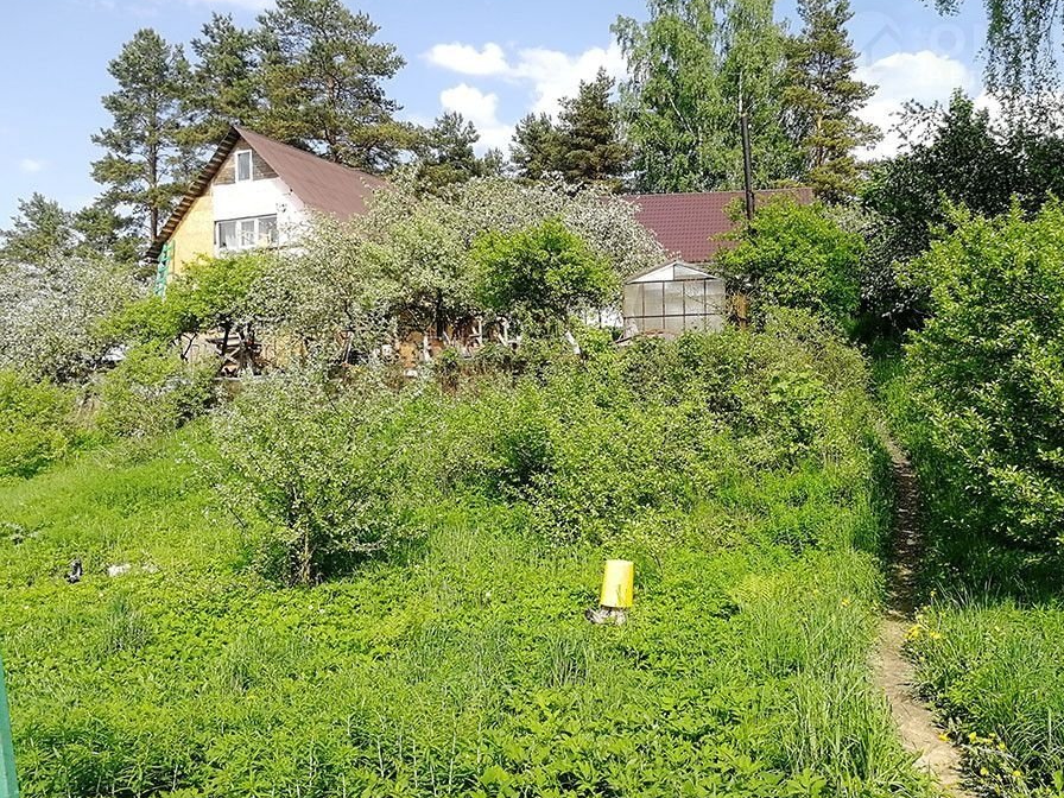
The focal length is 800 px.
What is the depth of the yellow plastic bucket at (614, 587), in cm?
587.1
